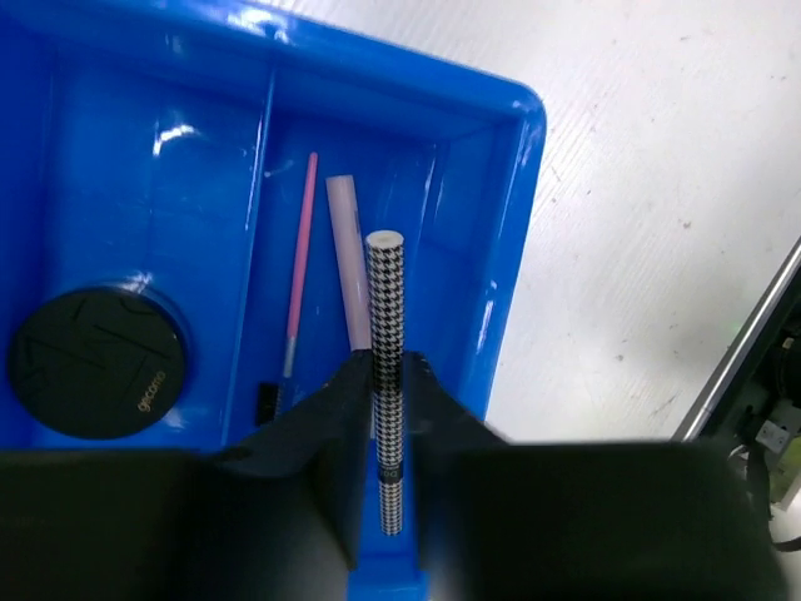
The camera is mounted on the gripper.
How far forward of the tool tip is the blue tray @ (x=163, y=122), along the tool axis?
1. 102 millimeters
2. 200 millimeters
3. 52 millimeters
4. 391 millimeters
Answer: 1. 102 millimeters
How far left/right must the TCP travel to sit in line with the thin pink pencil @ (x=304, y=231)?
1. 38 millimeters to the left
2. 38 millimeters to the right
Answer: 1. 38 millimeters to the left
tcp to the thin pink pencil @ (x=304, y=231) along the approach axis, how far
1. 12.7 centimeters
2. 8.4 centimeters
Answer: 2. 8.4 centimeters
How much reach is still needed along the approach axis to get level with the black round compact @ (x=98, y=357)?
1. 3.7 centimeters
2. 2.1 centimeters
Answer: 2. 2.1 centimeters
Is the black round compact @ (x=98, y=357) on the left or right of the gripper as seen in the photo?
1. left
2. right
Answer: 1. left
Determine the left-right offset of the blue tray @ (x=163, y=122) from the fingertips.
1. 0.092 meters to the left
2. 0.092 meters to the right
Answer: 1. 0.092 meters to the left
